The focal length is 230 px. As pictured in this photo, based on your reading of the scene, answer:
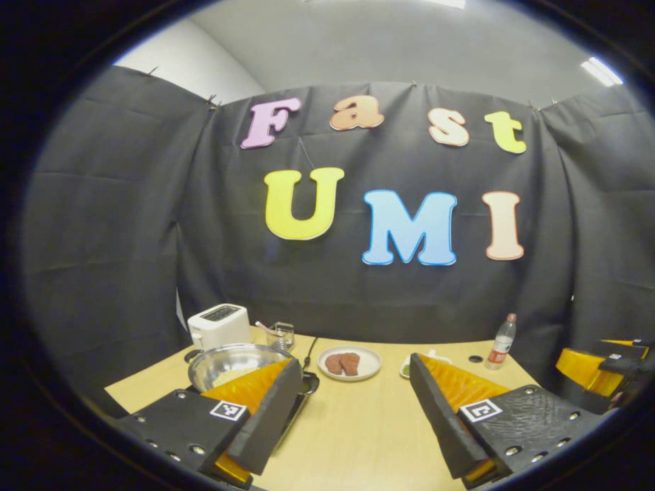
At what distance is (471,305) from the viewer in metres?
0.83

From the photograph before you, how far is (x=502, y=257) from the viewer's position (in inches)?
31.32

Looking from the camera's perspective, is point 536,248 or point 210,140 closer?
point 536,248

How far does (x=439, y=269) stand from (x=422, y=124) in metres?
0.77

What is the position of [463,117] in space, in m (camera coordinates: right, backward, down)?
(0.646, -0.808, -0.740)

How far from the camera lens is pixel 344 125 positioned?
0.93 metres

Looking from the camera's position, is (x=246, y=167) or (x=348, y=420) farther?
(x=246, y=167)

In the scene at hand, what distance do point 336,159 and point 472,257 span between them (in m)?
0.78

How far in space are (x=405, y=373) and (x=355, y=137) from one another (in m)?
1.11

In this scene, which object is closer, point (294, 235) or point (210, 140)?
point (294, 235)

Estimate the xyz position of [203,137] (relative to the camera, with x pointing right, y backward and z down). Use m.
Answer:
(-0.796, -1.104, -0.756)

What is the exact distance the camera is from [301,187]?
974 millimetres

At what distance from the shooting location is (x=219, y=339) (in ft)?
2.11

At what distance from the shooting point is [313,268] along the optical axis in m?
0.97

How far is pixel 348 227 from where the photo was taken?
36.92 inches

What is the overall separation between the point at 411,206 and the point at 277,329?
79.2 cm

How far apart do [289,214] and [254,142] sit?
0.50 m

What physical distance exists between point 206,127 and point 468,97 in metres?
1.55

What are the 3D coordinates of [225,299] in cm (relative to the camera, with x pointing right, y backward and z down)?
(-54.0, -106.4, 30.9)

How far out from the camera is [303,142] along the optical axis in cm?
97.2

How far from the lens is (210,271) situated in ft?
3.52
